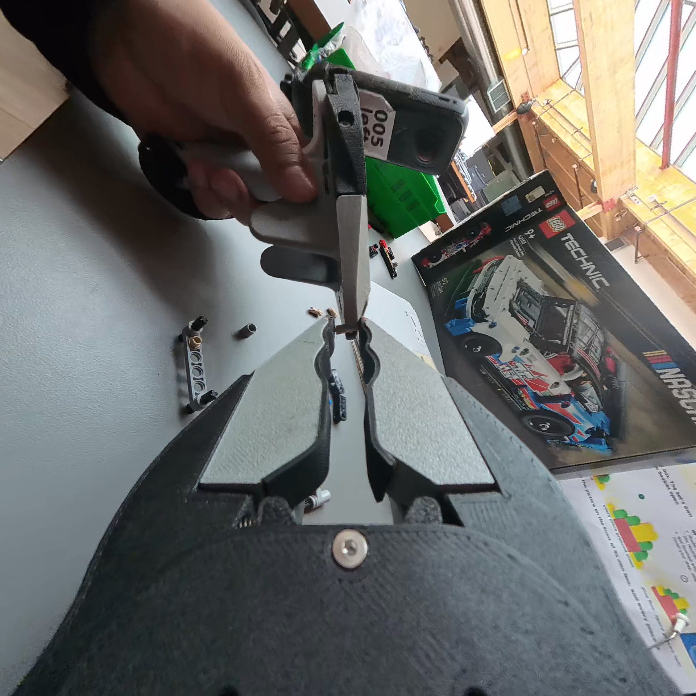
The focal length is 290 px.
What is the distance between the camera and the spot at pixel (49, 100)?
33.7 inches
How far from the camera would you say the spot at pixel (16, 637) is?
3.4 inches
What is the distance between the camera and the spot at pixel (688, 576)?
13.5 inches
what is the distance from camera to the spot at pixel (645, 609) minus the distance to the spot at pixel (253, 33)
-4.1 inches
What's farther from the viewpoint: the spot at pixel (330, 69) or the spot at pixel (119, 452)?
the spot at pixel (330, 69)
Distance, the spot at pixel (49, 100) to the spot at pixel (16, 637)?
53.6 inches
